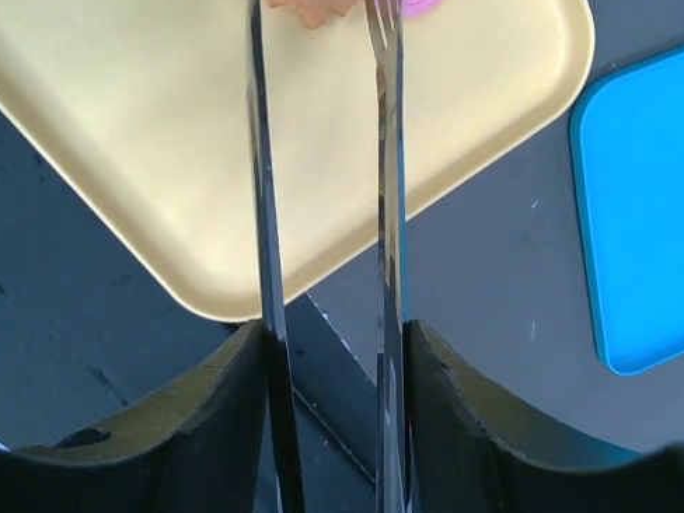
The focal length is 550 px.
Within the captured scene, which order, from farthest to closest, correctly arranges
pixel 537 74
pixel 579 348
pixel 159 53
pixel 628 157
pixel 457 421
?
pixel 579 348 > pixel 628 157 > pixel 537 74 > pixel 159 53 > pixel 457 421

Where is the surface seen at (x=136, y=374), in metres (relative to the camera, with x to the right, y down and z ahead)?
(-0.096, 0.056, 0.258)

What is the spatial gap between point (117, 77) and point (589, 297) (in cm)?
27.1

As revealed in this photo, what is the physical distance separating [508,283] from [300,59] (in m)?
0.16

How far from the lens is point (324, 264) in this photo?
256 mm

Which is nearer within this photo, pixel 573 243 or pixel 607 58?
pixel 607 58

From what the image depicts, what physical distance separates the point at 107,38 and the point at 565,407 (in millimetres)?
324

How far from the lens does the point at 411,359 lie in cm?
12.7

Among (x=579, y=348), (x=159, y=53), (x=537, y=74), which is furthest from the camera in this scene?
(x=579, y=348)

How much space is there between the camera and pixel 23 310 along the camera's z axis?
0.23 m

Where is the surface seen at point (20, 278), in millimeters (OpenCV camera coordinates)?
(-133, 9, 228)

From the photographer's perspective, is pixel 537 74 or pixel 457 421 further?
pixel 537 74

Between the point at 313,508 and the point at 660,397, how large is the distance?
0.802ft

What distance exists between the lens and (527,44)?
9.71 inches

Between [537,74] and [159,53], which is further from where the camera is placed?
[537,74]

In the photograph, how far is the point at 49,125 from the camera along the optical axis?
21.1 centimetres

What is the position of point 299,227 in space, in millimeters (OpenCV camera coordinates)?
(-20, -13, 253)

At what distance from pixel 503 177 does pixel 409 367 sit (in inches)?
6.73

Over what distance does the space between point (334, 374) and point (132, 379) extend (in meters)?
0.10

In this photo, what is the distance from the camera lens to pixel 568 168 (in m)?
0.28

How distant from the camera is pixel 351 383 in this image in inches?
11.87

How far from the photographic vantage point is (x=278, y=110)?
0.23m

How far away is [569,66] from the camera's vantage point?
9.90 inches
